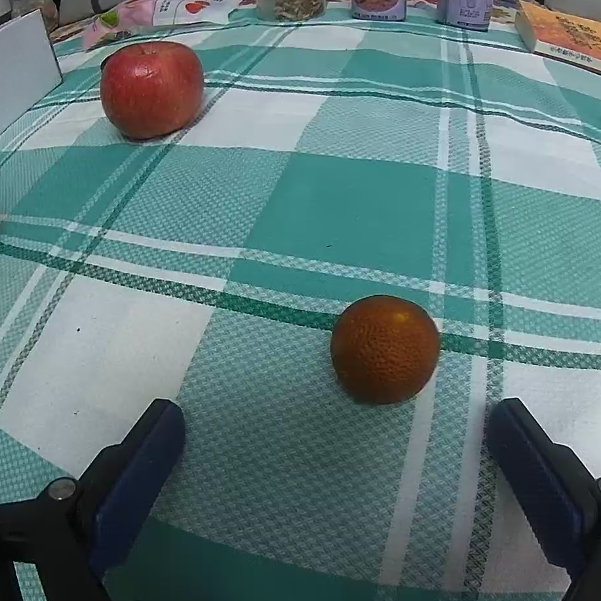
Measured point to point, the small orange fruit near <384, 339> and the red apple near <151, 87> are seven inches apart.
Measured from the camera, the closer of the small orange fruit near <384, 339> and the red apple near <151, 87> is the small orange fruit.
